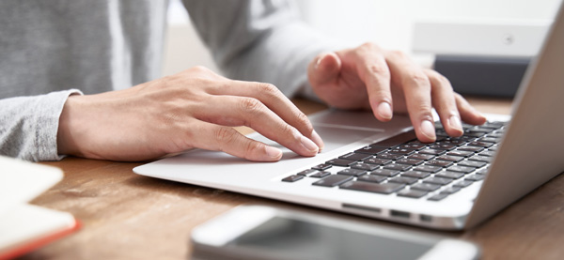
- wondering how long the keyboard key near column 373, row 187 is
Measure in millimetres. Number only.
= 41
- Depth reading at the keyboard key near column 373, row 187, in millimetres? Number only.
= 574
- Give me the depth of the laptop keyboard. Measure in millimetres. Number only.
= 634
